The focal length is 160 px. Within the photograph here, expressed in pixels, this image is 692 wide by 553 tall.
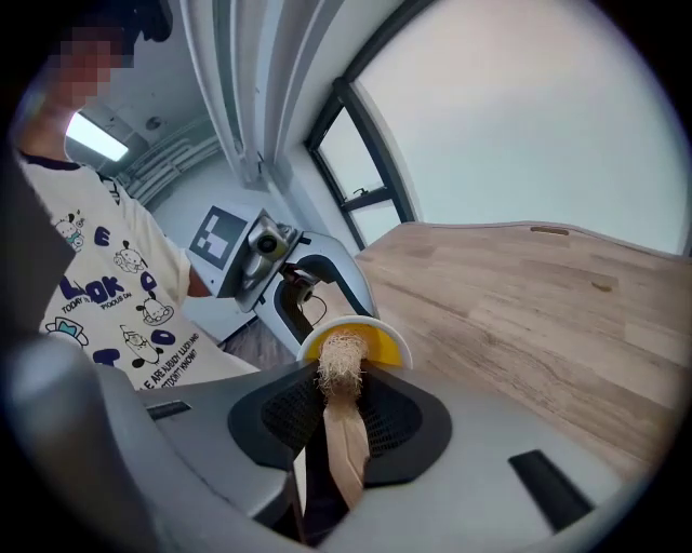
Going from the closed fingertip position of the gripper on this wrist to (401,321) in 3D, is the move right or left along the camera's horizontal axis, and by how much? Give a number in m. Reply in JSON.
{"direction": "right", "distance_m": 0.126}

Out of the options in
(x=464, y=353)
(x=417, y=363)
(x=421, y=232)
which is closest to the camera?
(x=464, y=353)

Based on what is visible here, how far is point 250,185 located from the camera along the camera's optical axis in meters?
2.104

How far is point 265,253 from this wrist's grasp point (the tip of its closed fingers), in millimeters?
103

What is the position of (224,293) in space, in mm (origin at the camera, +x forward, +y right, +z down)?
(134, -117, 17)

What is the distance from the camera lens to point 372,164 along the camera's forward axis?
110.2cm

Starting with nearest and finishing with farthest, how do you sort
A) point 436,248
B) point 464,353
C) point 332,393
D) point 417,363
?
point 332,393 < point 464,353 < point 417,363 < point 436,248

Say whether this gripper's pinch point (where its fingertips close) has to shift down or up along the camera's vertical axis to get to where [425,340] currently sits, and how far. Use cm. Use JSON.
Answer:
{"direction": "down", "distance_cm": 6.8}

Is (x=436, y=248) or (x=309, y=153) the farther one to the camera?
(x=309, y=153)

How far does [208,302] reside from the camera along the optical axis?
7.088 feet

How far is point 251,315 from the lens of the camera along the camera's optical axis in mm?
2506

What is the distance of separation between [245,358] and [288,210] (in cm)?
222.2

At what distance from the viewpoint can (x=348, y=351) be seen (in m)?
0.100

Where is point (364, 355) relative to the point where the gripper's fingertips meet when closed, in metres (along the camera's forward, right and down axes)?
(0.001, 0.020, 0.004)

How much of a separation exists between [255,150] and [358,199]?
140.1cm

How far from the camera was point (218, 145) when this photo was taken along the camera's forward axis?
1.628m

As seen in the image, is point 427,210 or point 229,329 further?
point 229,329

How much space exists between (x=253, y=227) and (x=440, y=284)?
391 mm

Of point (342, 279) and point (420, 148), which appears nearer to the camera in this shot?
point (342, 279)

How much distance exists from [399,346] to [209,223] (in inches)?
7.64

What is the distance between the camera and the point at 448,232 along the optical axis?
0.529 m

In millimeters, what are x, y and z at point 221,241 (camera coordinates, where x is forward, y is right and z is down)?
(127, -116, -31)

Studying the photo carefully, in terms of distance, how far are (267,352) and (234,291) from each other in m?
1.975

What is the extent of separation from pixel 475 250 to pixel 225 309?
3.109 m

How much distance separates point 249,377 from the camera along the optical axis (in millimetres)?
63

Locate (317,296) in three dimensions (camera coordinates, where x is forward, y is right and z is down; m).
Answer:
(0.614, -0.113, 0.082)

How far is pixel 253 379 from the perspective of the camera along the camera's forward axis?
6.2 centimetres
